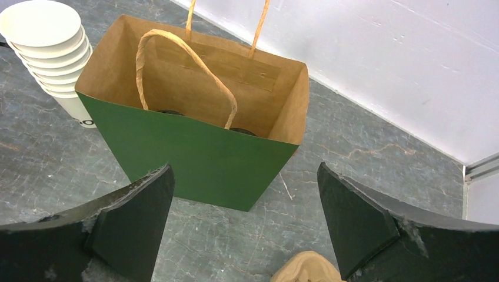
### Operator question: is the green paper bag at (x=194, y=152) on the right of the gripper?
No

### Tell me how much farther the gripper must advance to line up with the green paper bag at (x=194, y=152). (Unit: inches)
Estimated 3.5 in.

